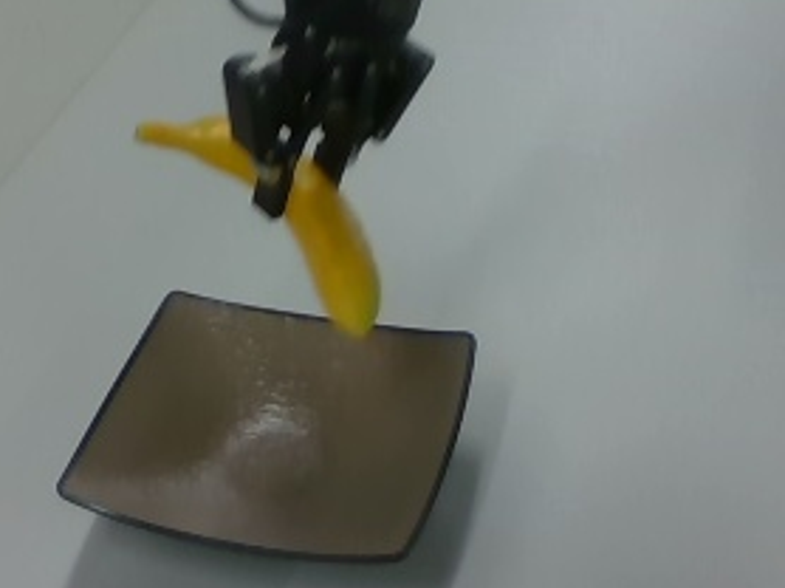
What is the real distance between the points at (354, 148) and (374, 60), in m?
0.063
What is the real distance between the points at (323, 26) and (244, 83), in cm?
5.1
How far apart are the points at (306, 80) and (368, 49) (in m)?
0.042
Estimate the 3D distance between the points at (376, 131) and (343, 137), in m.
0.022
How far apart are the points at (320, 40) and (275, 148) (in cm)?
7.0
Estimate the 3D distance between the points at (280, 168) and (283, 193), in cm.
1.6
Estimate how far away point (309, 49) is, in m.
0.920
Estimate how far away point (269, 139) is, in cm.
94.3
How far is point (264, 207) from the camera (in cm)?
98.3
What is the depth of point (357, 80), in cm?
95.4
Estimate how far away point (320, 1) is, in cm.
89.9
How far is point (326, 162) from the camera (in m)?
1.002
